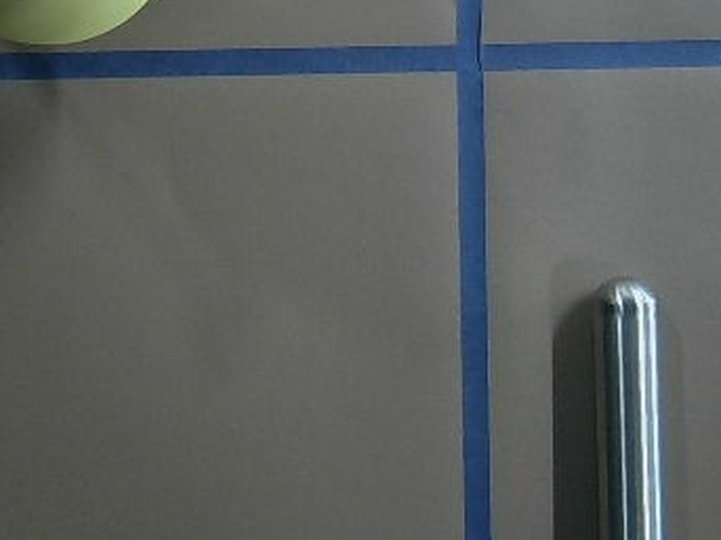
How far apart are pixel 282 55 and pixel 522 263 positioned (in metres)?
0.116

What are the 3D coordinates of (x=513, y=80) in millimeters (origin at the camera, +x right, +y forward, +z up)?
(56, 352, 69)

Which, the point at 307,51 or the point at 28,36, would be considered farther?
the point at 307,51

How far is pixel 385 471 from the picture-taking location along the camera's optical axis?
365mm

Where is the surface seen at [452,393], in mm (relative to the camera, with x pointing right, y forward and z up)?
(34, 362, -45)

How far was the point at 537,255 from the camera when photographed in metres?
0.357

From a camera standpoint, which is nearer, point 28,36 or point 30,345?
point 28,36

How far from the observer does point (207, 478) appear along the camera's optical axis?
366mm

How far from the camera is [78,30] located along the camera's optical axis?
26.8 centimetres

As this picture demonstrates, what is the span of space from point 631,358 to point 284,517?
0.139m

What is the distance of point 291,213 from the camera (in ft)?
1.173

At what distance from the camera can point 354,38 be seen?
1.154 feet

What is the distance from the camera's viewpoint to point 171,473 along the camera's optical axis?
0.366 metres

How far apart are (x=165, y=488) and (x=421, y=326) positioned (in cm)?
11.1

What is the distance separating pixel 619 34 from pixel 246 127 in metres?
0.140

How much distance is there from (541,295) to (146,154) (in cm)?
15.3

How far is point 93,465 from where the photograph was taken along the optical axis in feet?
1.200

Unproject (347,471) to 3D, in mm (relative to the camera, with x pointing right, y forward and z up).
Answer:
(-5, 365, -74)

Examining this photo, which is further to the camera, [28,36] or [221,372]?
[221,372]

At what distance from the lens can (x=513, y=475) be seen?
364 millimetres

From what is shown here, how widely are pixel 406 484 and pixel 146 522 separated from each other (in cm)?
9.7
